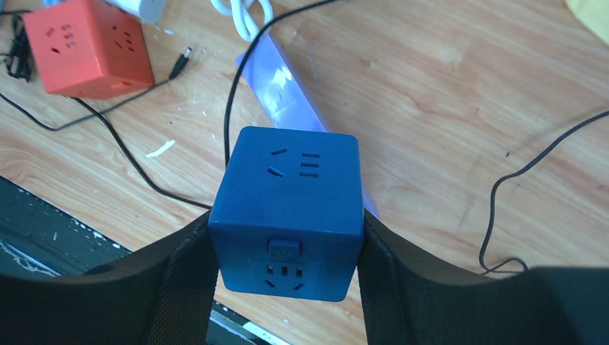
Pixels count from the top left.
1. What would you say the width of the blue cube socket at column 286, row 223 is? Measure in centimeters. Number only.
5.6
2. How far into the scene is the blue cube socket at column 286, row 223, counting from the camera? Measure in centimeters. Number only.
11.1
